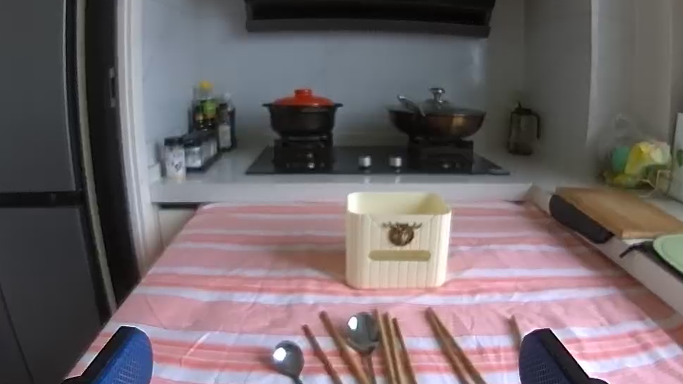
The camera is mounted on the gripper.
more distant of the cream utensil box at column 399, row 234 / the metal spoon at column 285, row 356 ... the cream utensil box
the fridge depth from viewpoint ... 108 cm
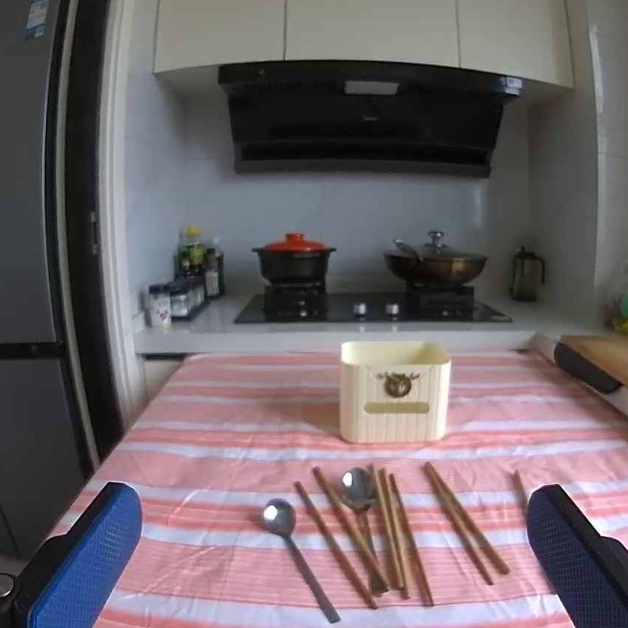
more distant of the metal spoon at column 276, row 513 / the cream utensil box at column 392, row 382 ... the cream utensil box
